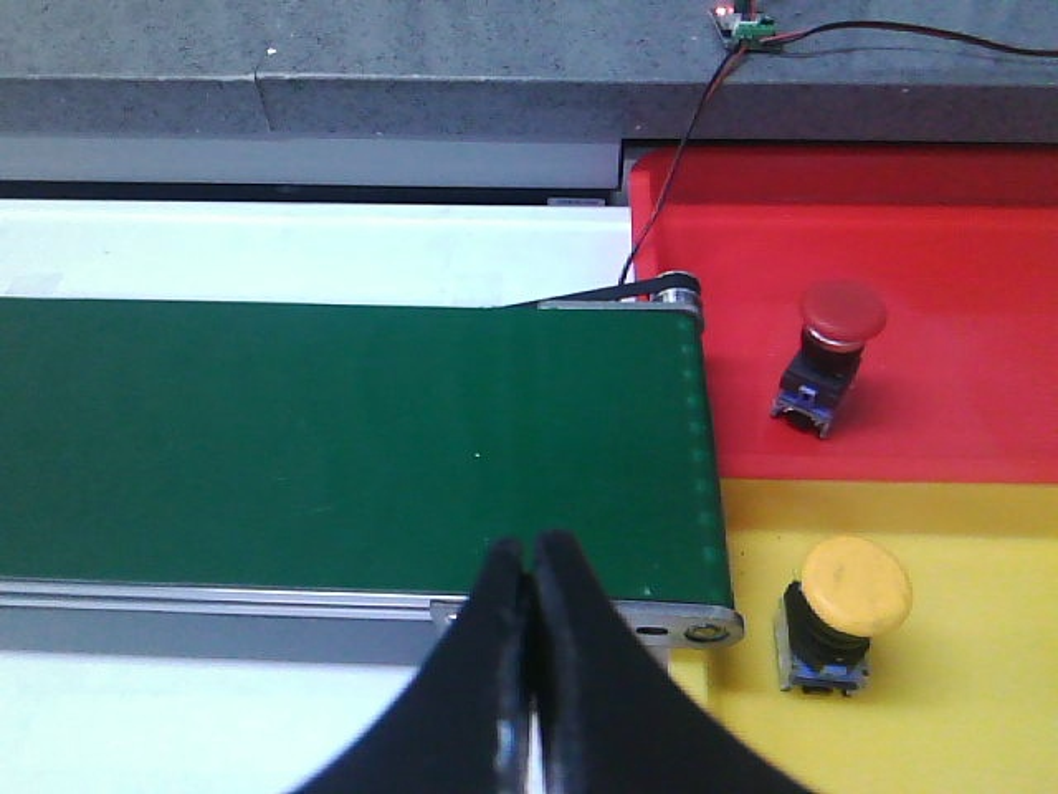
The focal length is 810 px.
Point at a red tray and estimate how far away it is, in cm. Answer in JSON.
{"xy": [946, 227], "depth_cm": 52.3}
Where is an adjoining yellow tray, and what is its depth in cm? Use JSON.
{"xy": [956, 712], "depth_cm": 33.3}
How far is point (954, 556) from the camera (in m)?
0.376
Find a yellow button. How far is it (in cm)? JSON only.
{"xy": [853, 583], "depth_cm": 29.2}
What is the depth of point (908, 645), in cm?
35.1
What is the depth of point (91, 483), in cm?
33.5
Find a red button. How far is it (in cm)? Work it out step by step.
Pixel: (847, 313)
Edge pixels: (802, 311), (886, 311)
Size in pixels = 886 - 802 = 84 px
True size ~ 3.7 cm
Distance = focal length * true size / size in pixels = 810 * 3.7 / 84 = 35.7 cm
